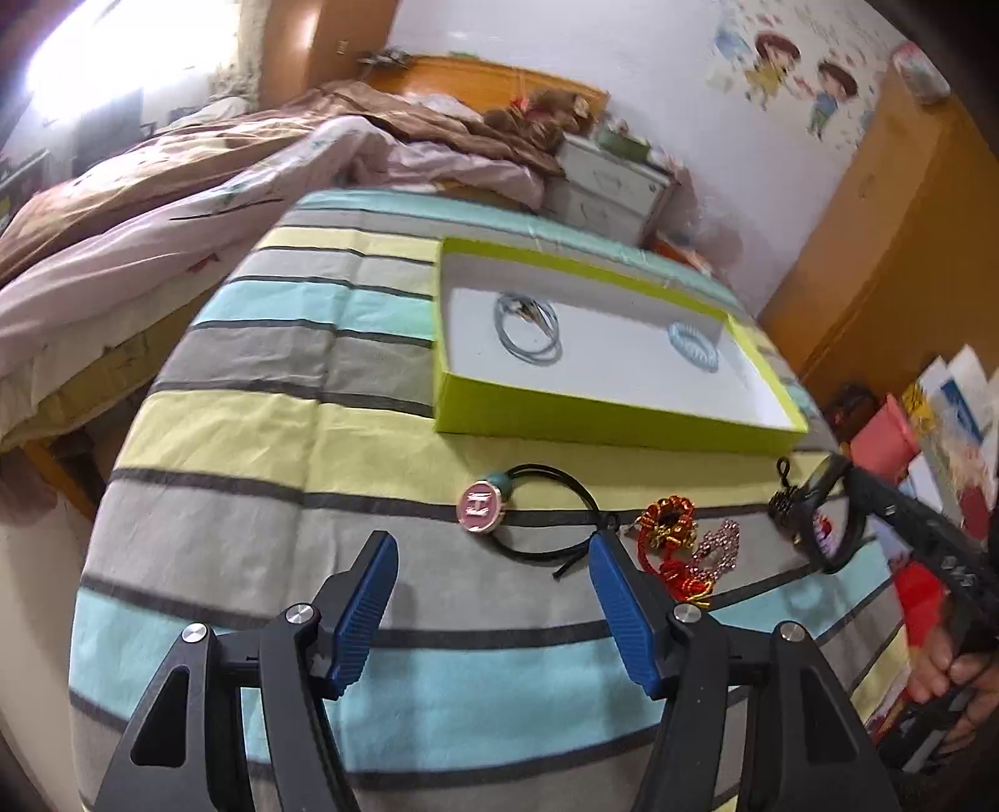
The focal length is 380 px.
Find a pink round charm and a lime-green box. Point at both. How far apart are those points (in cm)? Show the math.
Pink round charm: pixel (480, 506), depth ≈ 14.8 cm
Lime-green box: pixel (487, 398), depth ≈ 15.9 cm
Offset across the image ≈ 4.3 cm
Depth offset = 15.9 - 14.8 = 1.1 cm
Straight-line distance = √(offset across the image² + depth offset²) = √(4.3² + 1.1²) = 4.4 cm
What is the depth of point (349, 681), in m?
0.07
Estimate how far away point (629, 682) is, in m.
0.12
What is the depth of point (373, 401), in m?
0.17
